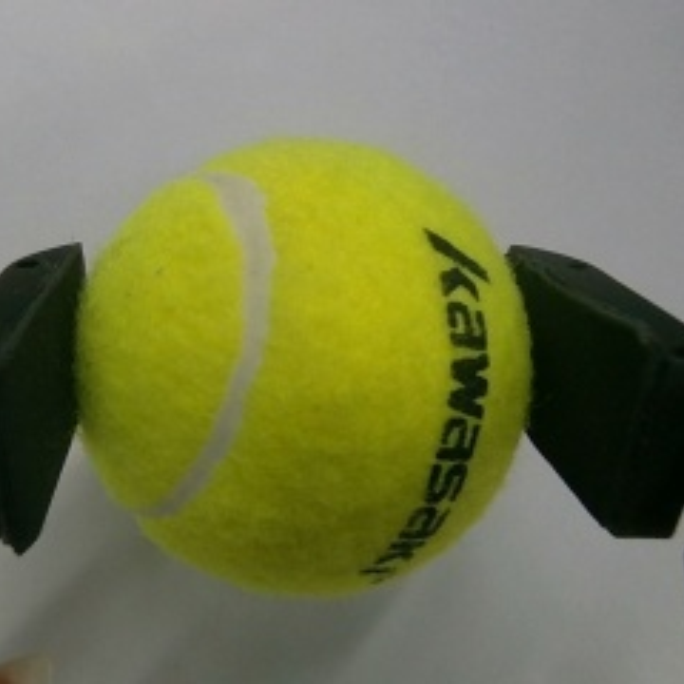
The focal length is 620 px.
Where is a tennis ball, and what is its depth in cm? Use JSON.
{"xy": [306, 343], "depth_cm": 7.6}
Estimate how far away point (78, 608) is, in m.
0.122
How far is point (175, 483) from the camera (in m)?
0.085
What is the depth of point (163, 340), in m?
0.082
